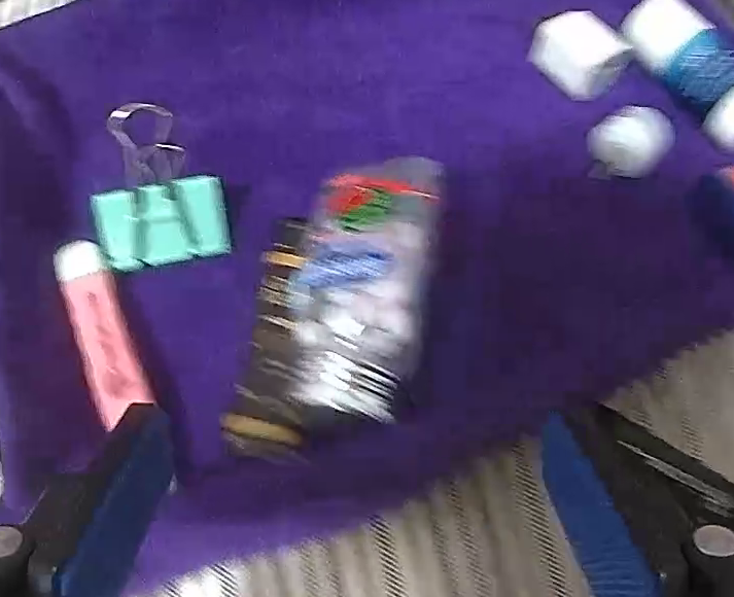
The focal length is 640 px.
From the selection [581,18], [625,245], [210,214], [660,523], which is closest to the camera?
[660,523]

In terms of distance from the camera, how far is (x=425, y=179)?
18.3cm

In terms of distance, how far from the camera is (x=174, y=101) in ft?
0.787

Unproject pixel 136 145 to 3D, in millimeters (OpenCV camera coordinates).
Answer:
(-90, -58, 229)

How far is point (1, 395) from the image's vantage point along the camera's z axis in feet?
0.498

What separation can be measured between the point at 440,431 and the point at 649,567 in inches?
3.59

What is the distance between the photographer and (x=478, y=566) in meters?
0.176

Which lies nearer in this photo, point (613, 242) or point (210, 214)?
point (210, 214)

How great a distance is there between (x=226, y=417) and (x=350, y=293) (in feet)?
0.169

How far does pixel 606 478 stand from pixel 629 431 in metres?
0.115

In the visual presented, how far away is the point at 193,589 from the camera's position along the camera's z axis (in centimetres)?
16.7

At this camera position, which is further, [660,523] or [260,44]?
[260,44]

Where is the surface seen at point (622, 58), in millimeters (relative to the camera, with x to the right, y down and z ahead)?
(113, -104, 247)

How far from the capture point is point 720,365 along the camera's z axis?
0.685 feet

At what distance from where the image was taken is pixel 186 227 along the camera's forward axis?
0.203 meters

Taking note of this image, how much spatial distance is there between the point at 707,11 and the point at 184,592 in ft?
1.084

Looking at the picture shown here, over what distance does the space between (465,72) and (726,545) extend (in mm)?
230

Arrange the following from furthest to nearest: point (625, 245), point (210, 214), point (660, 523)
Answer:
point (625, 245) → point (210, 214) → point (660, 523)

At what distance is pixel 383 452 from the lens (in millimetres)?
154

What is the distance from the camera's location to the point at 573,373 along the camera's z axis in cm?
16.6

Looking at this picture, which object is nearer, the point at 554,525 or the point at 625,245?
the point at 554,525

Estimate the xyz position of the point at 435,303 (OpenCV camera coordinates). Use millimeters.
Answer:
(23, 2, 209)

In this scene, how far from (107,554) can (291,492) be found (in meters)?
0.073
